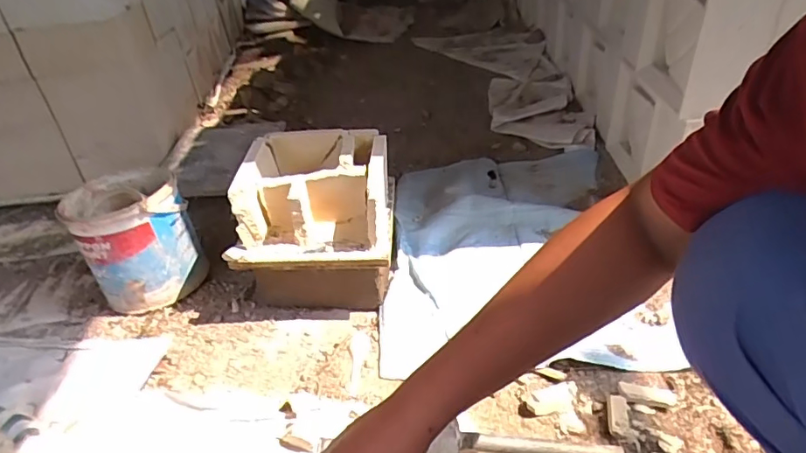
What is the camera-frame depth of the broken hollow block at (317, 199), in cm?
82.2
